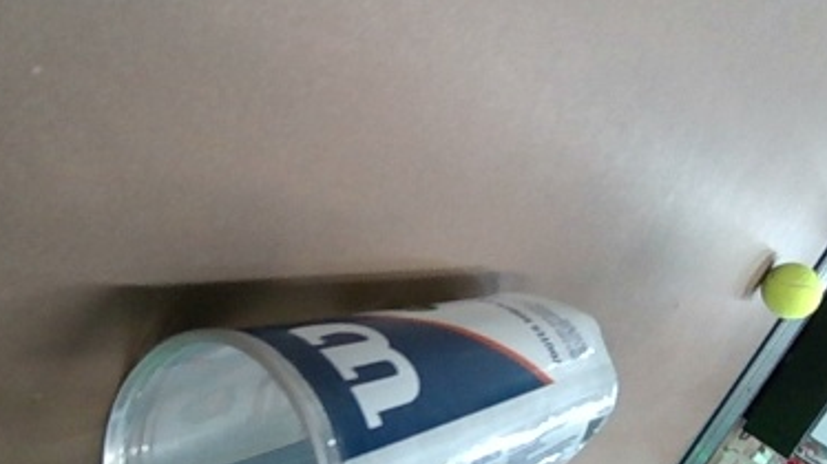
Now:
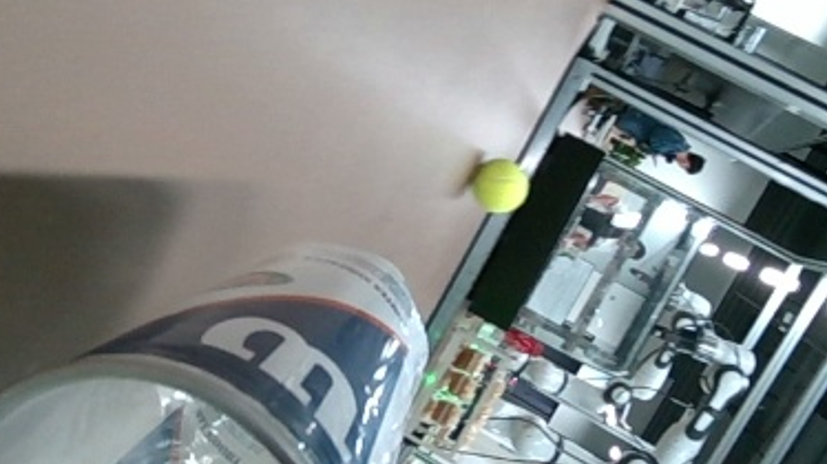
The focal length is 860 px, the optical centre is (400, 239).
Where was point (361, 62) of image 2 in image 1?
[673, 144]
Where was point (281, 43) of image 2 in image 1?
[610, 117]
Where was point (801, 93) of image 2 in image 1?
out of view
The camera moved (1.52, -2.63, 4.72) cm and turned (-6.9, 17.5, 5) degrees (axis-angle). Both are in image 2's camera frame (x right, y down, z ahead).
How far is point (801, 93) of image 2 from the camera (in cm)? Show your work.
In image 1: out of view, so can't triangulate
Depth by eye ~ 132.4 cm
